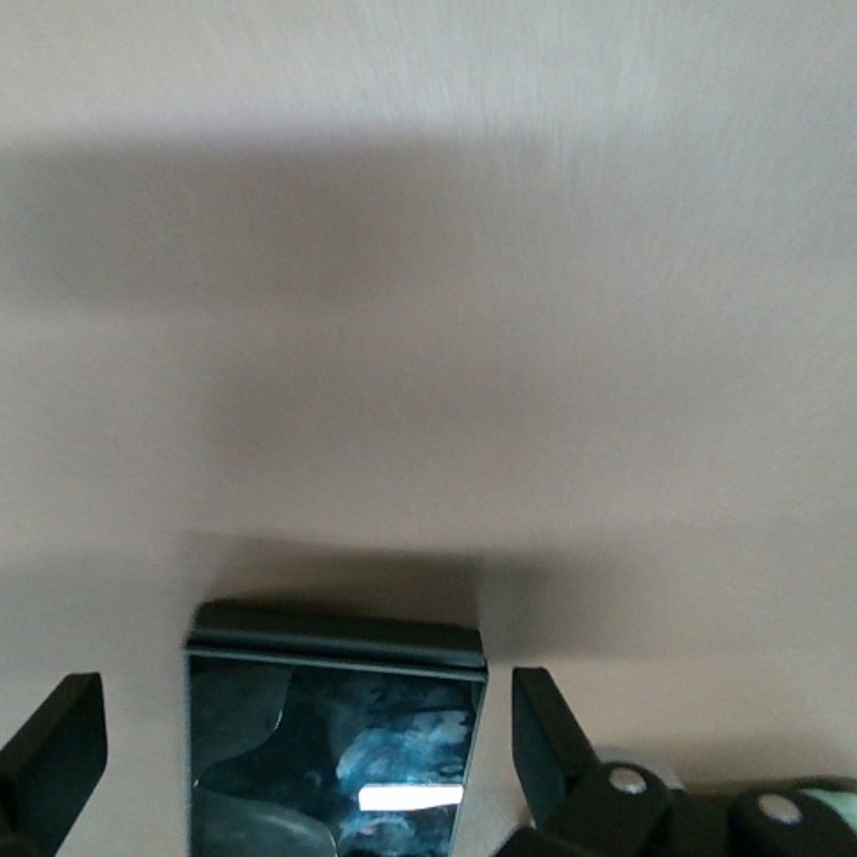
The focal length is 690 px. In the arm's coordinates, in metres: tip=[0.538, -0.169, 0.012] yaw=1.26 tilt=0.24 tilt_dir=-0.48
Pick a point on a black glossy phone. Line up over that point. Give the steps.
Black glossy phone: at (331, 743)
Going straight down, the gripper lands at: (309, 682)
Offset right in the picture ≈ 0.006 m
Offset up in the picture ≈ -0.015 m
Picture right, in the arm's axes = (cos(yaw), sin(yaw)) = (cos(1.26), sin(1.26)) = (0.306, 0.952)
Picture up, in the arm's axes = (-sin(yaw), cos(yaw)) = (-0.952, 0.306)
Move = offset right × picture right + offset up × picture up = 0.006 × (0.306, 0.952) + (-0.015) × (-0.952, 0.306) = (0.016, 0.001) m
Target = tip + move = (0.538, -0.169) + (0.016, 0.001) = (0.554, -0.168) m
Distance to move = √(0.016² + 0.001²) = 0.016 m
Lined up already (within 0.02 m)? 0.016 < 0.02, so yes
